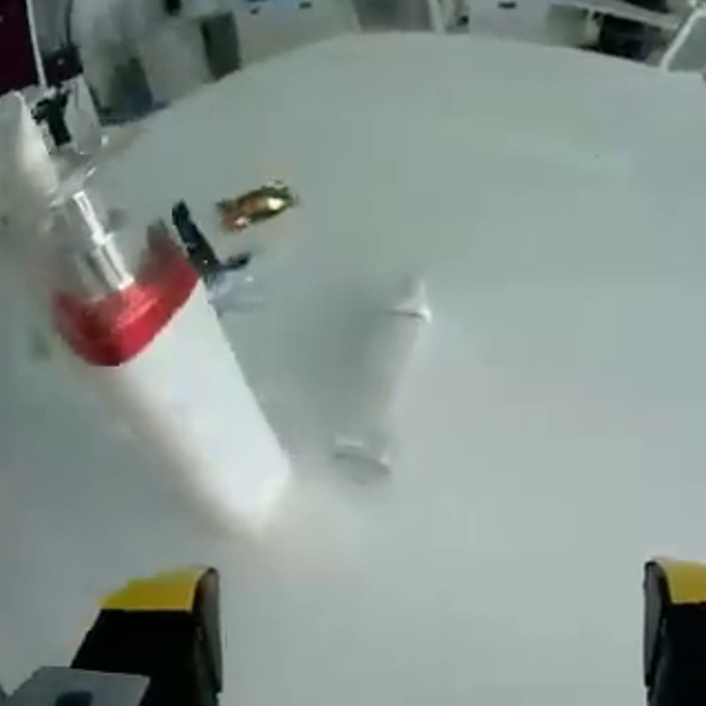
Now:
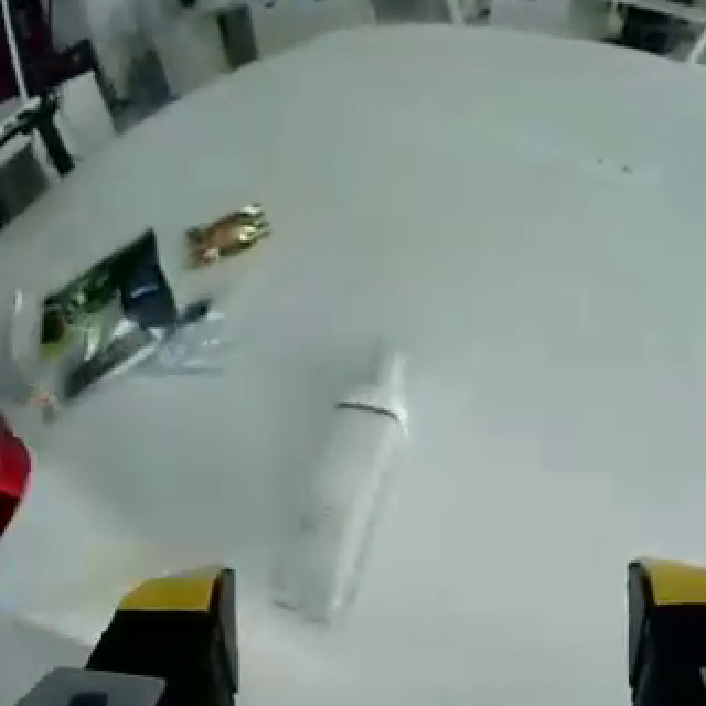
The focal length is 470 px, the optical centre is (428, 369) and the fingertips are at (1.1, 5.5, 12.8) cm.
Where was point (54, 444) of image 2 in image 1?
[91, 394]
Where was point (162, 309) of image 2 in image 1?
[203, 261]
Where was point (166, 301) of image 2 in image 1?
[206, 254]
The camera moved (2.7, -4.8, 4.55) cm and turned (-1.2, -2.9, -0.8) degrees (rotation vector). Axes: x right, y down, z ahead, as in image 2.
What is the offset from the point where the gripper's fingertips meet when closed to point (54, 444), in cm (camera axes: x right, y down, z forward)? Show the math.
Same point in image 1: (91, 394)
Lens distortion: too large to triangulate
Depth by eye ≈ 21.3 cm
Right of the camera ≈ -22.5 cm
Down from the camera ≈ 4.5 cm
From the fingertips = (right, down, depth) - fingertips = (-22.5, 4.5, 21.3) - (1.1, 5.5, 12.8) = (-23.6, -1.0, 8.5) cm
If I closed now, would that point be between the fingertips? no
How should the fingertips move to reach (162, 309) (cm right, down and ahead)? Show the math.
Same point in image 1: (203, 261)
Lens distortion: too large to triangulate
Depth by eye ≈ 26.6 cm
Right of the camera ≈ -17.2 cm
Down from the camera ≈ -3.8 cm
From the fingertips = (right, down, depth) - fingertips = (-17.2, -3.8, 26.6) - (1.1, 5.5, 12.8) = (-18.3, -9.3, 13.8) cm
If I closed now, would that point be between the fingertips? no
